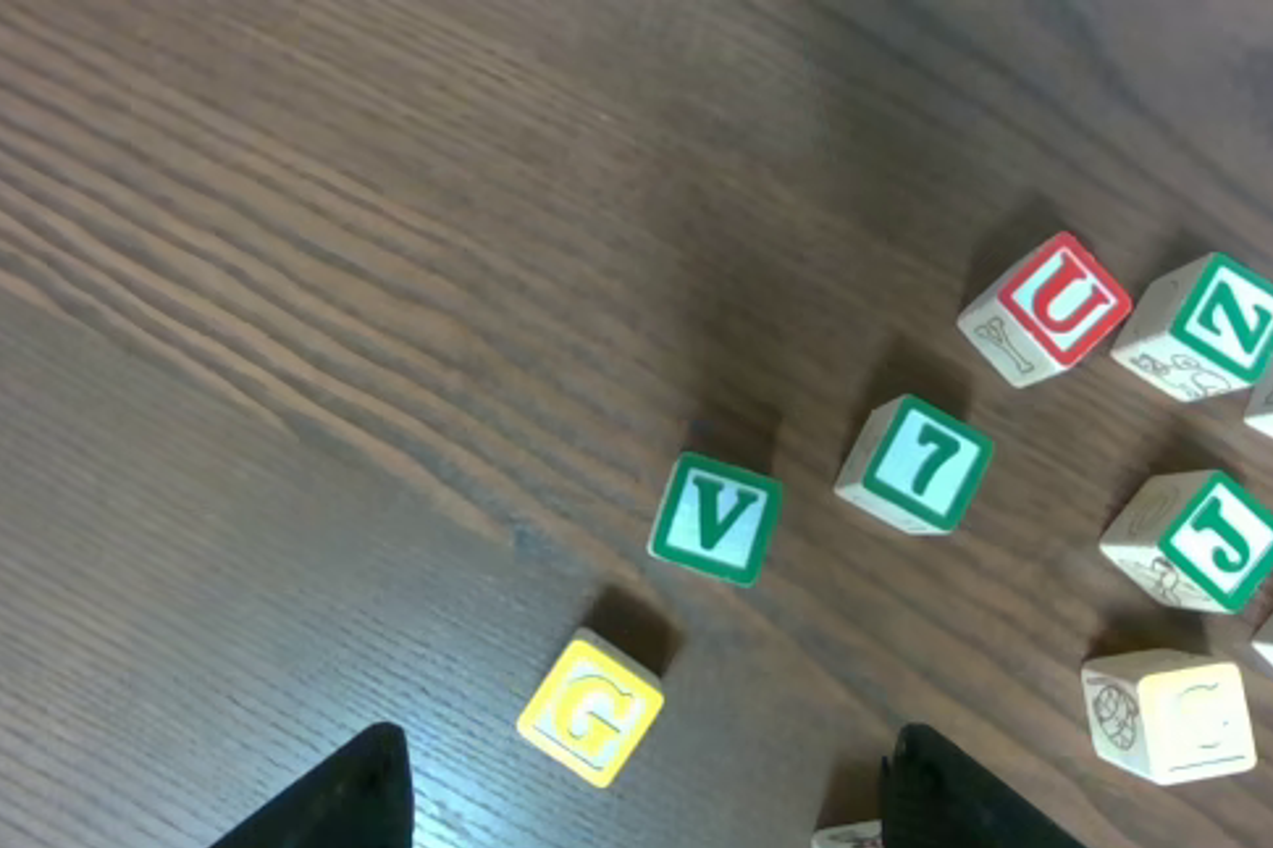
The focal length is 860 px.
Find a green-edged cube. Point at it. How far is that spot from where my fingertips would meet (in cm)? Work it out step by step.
Where the fingertips would meet: pixel (632, 775), depth ≈ 9.5 cm
Green-edged cube: pixel (720, 510), depth ≈ 23.3 cm
Forward = object depth − fingertip depth = 23.3 − 9.5 = 13.8 cm
Right of the fingertips ≈ 2.3 cm
Down from the fingertips ≈ -2.4 cm
Distance = √(forward² + right² + down²) = √(13.8² + 2.3² + (-2.4)²) = 14.2 cm
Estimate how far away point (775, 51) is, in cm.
27.6
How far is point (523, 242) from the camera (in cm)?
26.8
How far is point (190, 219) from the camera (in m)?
0.266
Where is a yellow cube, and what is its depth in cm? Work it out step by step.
Position in the image: (597, 704)
Edge pixels: (560, 759), (628, 656)
Size in the image = √((628 − 560)² + (759 − 656)²) = 123 px
Real size ≈ 3.3 cm
Distance = focal length × real size / size in the image = 860 × 3.3 / 123 = 23.1 cm
